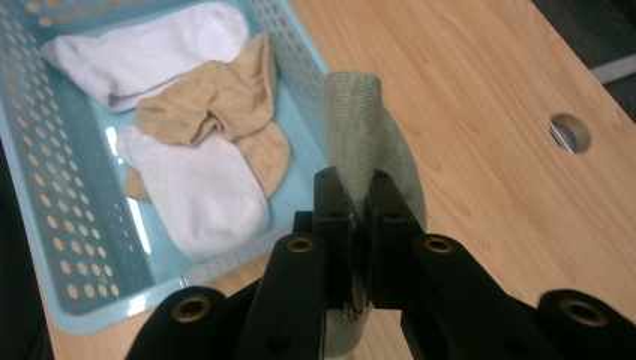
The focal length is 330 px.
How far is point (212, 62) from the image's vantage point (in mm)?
303

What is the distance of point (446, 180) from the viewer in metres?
0.318

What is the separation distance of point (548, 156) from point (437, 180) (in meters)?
0.135

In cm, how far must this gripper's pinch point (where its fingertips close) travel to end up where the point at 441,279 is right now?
5.7

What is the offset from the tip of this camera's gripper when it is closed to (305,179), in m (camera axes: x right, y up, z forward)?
(-0.020, 0.007, 0.185)

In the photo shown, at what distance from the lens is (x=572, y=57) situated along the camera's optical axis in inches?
15.74

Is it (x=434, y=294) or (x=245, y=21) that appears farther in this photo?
(x=245, y=21)

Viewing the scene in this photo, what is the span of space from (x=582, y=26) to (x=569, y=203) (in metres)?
1.103

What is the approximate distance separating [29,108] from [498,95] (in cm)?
43.2

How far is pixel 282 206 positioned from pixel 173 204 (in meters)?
0.088

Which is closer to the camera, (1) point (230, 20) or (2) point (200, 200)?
(2) point (200, 200)

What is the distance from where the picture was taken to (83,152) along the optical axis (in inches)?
10.97

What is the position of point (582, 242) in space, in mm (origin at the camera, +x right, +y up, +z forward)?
(260, -61, 317)

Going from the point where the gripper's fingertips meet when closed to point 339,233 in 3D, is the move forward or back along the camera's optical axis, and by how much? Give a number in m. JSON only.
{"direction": "back", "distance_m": 0.035}

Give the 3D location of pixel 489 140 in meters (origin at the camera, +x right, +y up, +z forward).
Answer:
(0.181, 0.041, 0.341)

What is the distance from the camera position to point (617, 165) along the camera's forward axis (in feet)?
1.161

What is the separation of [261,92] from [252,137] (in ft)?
0.153

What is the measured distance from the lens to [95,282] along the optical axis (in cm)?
20.9

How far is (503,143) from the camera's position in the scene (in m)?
0.343

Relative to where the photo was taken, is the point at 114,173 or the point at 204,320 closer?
the point at 204,320

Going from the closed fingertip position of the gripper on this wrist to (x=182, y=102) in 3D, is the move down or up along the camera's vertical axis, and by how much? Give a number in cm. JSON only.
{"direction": "up", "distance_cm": 7.7}

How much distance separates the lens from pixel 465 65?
0.372 m

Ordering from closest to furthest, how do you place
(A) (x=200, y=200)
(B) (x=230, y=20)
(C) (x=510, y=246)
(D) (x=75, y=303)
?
(D) (x=75, y=303) → (A) (x=200, y=200) → (C) (x=510, y=246) → (B) (x=230, y=20)

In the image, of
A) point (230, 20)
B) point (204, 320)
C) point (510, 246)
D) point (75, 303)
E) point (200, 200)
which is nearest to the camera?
point (204, 320)

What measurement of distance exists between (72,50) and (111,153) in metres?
0.105

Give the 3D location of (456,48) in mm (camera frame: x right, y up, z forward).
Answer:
(163, 153, 379)

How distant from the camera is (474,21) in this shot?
1.314ft
